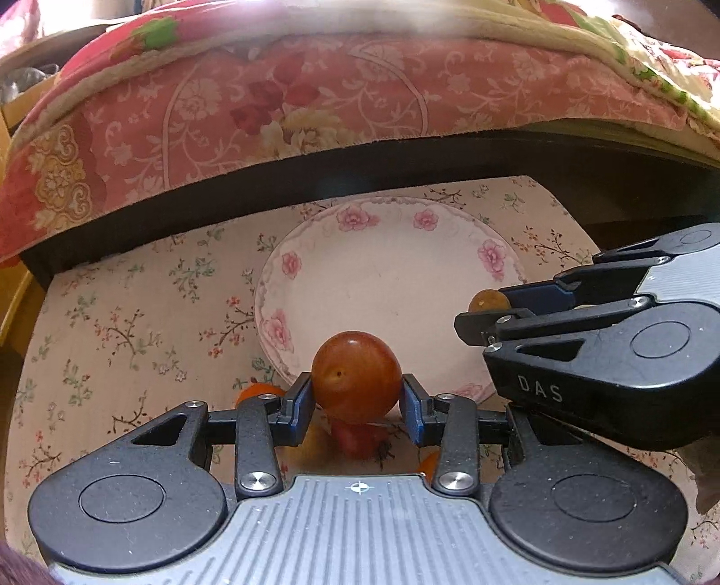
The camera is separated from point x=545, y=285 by 0.155 meters.
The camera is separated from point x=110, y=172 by 0.241 meters.
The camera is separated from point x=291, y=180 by 0.301 meters.
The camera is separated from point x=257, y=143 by 0.266 meters.
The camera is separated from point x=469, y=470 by 0.065 meters.
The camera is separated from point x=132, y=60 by 0.183 meters.
